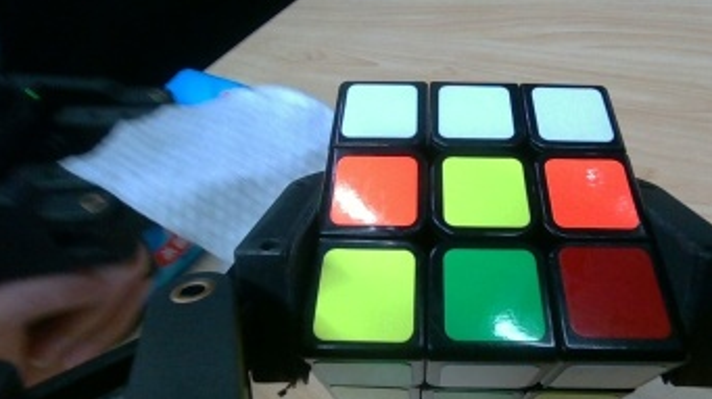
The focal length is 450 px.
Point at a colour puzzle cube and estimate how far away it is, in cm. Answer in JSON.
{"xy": [489, 314], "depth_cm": 6.9}
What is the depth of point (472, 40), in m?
0.386
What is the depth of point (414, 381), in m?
0.077
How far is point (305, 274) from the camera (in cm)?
7.4
